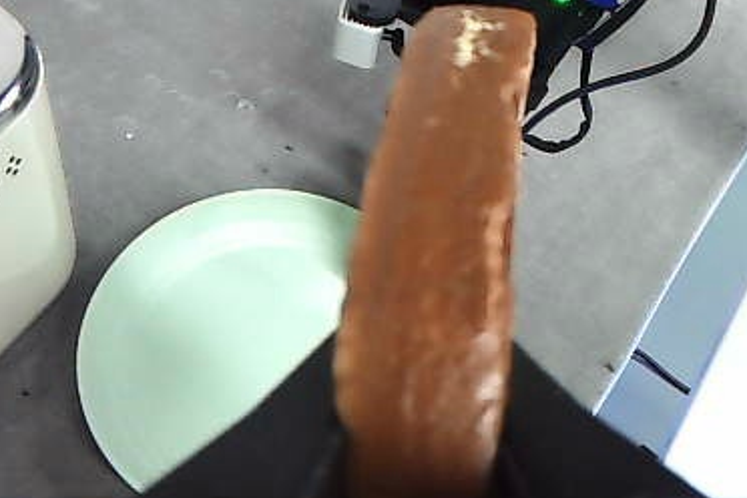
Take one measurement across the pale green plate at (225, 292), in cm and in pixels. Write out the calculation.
Real span ≈ 18.5 cm
Edge pixels: (88, 425), (323, 198)
Span in pixels = √((323 − 88)² + (425 − 198)²) = 327 px
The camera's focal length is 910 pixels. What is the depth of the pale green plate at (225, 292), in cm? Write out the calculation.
Depth = focal length × real span ÷ span in pixels = 910 × 18.5 ÷ 327 = 51.5 cm
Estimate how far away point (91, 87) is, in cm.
60.7
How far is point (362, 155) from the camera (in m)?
0.613
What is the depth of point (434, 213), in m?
0.092
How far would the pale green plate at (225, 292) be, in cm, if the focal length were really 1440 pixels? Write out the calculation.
Depth = focal length × real span ÷ span in pixels = 1440 × 18.5 ÷ 327 = 81.5 cm
